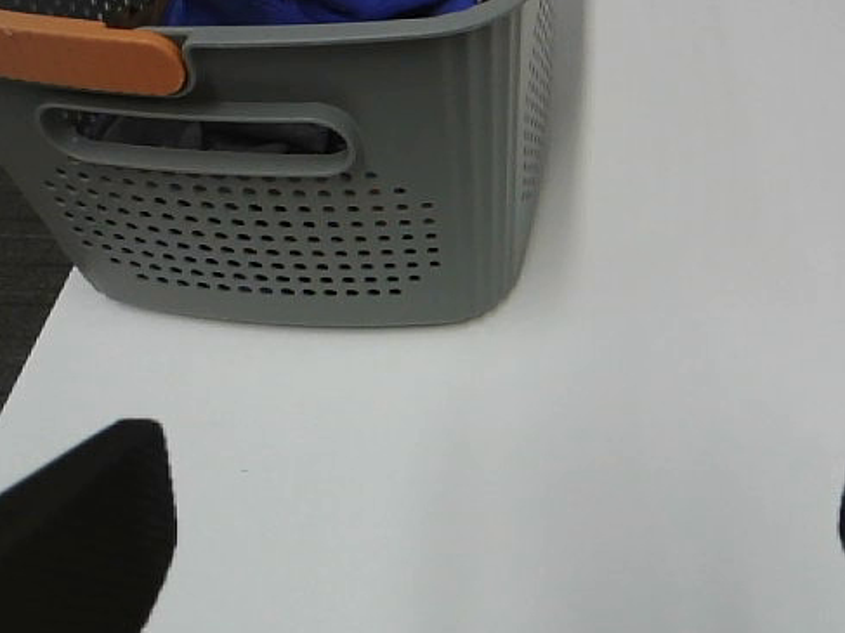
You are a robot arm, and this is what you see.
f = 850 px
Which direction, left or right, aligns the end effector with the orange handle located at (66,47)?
left

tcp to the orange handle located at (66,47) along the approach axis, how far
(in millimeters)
193 millimeters

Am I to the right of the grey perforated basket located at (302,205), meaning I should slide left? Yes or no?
yes

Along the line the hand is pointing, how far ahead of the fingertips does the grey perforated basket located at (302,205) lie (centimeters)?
23.8 centimeters

